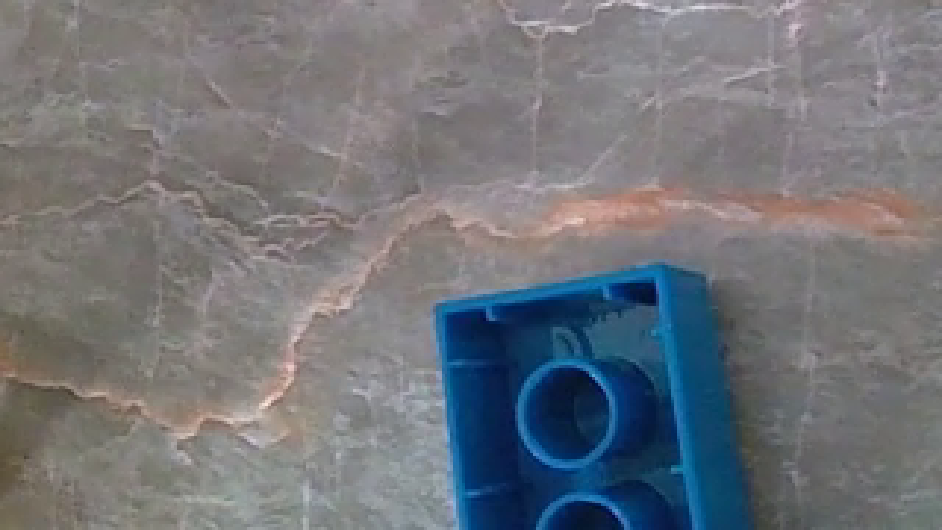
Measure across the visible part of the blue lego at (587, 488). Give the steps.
Physical size ≈ 3.5 cm
Opposite edges: (455, 504), (738, 471)
Size in the image = √((738 - 455)² + (504 - 471)²) = 285 px
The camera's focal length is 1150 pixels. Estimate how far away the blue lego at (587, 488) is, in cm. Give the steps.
Distance = focal length × physical size / size in the image = 1150 × 3.5 / 285 = 14.1 cm
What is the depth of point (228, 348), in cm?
18.8
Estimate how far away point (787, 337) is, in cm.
15.4
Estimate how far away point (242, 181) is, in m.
0.193
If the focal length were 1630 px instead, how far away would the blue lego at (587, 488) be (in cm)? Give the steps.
Distance = focal length × physical size / size in the image = 1630 × 3.5 / 285 = 20.0 cm
